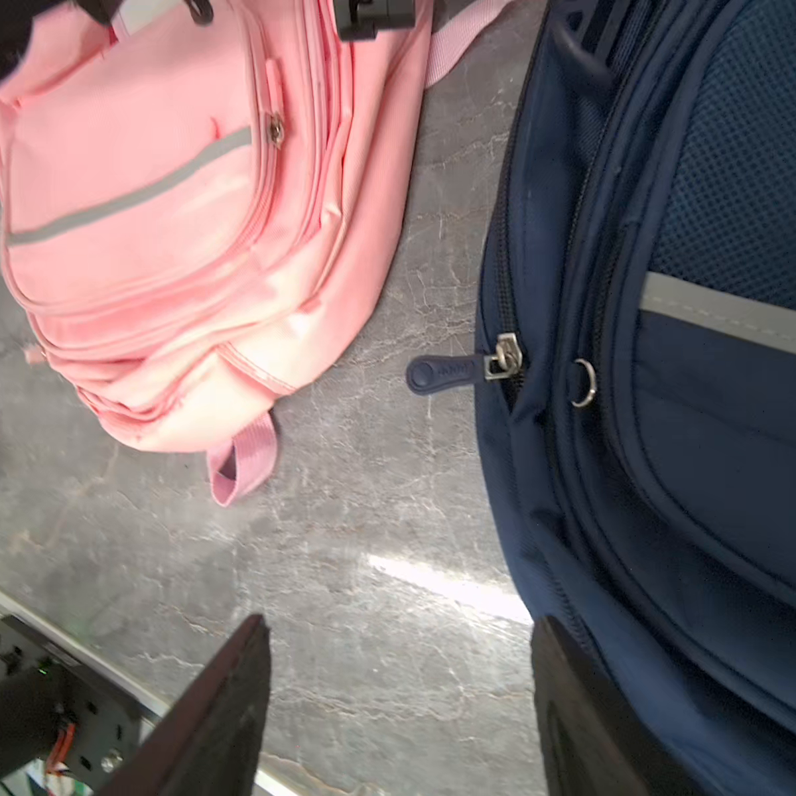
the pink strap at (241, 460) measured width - 3.0 cm
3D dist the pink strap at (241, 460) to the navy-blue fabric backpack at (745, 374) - 23.3 cm
